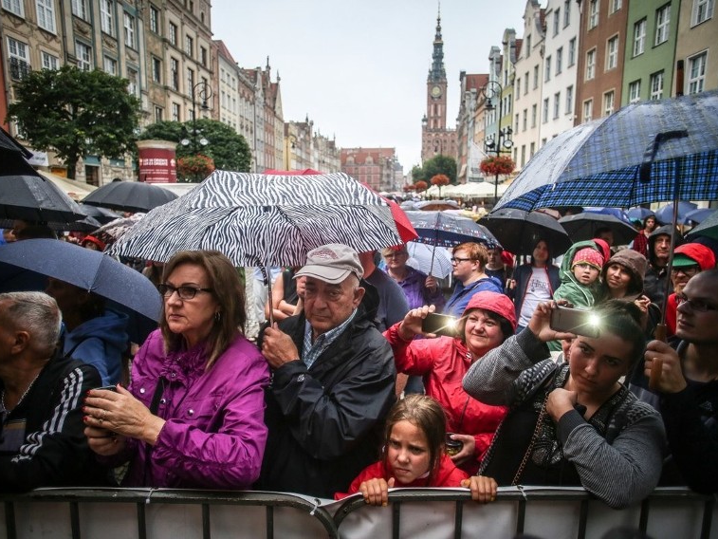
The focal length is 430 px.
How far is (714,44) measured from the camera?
48.1ft

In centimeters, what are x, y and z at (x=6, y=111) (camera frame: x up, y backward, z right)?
(653, -1783, -1460)

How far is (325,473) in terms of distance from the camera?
1.85 m

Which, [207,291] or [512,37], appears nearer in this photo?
[207,291]

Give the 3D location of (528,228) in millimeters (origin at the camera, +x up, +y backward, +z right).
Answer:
(502, -5215, 2070)

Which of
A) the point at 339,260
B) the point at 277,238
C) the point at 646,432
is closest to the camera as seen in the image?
the point at 646,432

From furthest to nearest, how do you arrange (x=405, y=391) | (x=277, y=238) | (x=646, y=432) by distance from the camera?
1. (x=405, y=391)
2. (x=277, y=238)
3. (x=646, y=432)

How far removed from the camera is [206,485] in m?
1.61

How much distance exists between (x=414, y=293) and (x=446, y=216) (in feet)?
3.38

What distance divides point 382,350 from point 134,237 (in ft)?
5.03

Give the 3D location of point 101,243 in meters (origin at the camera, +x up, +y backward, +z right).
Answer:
(0.34, -5.67, -3.40)

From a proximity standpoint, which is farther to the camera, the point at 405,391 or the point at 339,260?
the point at 405,391

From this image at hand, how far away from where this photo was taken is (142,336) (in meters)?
2.84

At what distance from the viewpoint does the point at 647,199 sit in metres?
2.54

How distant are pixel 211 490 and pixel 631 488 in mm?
1500

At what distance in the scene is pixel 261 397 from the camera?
172 centimetres

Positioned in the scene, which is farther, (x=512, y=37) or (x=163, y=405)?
(x=512, y=37)

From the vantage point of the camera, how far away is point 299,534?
1.64 m

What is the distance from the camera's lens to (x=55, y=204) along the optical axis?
4102 millimetres

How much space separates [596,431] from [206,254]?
1.71 m

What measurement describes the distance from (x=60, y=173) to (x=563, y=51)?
2973 centimetres

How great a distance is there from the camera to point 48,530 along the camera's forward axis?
5.45ft

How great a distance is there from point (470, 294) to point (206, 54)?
153ft
